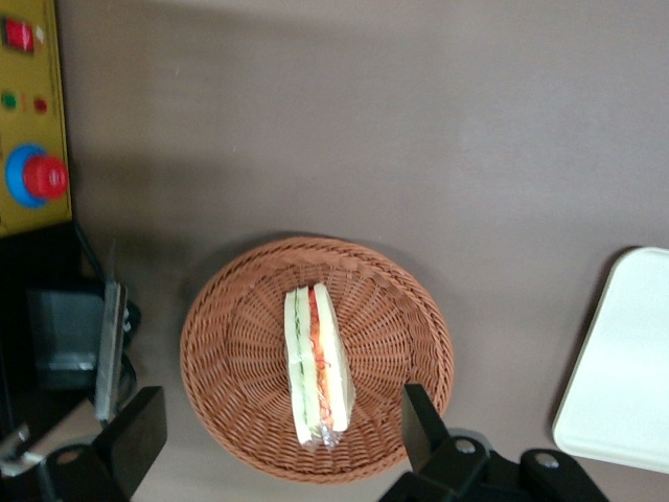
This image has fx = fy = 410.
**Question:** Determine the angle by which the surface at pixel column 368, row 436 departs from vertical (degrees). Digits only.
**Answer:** 41

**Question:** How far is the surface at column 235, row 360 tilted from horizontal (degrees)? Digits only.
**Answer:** 4

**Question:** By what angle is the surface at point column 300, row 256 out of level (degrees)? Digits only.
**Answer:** 58

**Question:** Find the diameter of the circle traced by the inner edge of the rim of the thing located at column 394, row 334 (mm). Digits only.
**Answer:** 272

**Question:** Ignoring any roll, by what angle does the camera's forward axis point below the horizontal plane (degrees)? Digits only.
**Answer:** 75

